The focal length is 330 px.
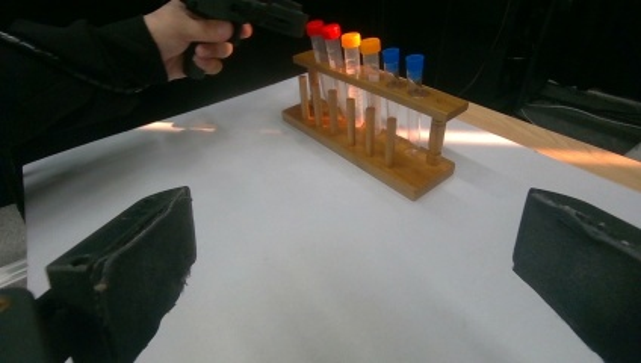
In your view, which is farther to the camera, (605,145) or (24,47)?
(605,145)

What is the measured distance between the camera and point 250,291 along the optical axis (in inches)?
10.23

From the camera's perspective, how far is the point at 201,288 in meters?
0.264

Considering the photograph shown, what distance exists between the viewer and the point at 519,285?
9.79 inches

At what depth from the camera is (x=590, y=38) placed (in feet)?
5.463

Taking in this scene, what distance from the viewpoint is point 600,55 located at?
1671mm

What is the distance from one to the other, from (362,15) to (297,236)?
4.717 feet

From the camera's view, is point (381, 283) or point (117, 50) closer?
point (381, 283)

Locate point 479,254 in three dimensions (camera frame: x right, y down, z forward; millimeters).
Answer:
(134, 62, 273)

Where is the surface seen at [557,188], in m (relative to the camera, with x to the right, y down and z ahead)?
(0.241, 0.007, 0.331)

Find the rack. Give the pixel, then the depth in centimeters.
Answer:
[393,162], 35.0 centimeters

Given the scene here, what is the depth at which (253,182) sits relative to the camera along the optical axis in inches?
14.48

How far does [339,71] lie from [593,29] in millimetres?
1946

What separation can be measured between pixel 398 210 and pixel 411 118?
3.88 inches

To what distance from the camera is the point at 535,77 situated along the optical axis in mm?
1515

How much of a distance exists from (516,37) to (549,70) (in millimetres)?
509

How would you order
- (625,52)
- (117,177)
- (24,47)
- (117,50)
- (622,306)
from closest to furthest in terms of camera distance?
1. (622,306)
2. (24,47)
3. (117,50)
4. (117,177)
5. (625,52)

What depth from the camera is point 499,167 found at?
1.192ft
